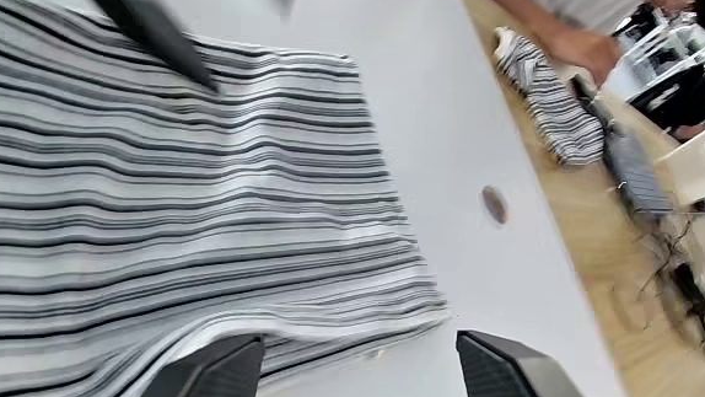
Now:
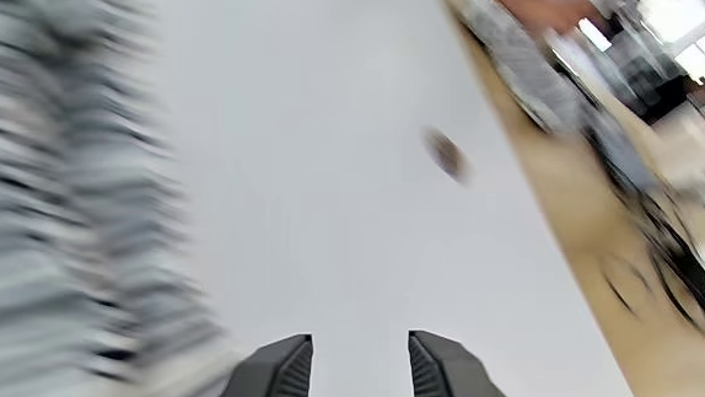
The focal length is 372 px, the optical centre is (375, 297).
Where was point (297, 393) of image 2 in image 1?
on the gripper
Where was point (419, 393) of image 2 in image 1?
on the gripper
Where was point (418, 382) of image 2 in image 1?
on the gripper
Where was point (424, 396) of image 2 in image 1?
on the gripper
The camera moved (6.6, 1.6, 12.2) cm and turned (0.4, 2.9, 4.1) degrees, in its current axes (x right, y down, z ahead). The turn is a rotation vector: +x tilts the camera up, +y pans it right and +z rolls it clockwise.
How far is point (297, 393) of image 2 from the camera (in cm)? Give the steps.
In image 1: it moves with the camera, so can't triangulate
Depth ≈ 8.3 cm
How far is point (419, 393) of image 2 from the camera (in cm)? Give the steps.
In image 1: it moves with the camera, so can't triangulate
Depth ≈ 8.7 cm
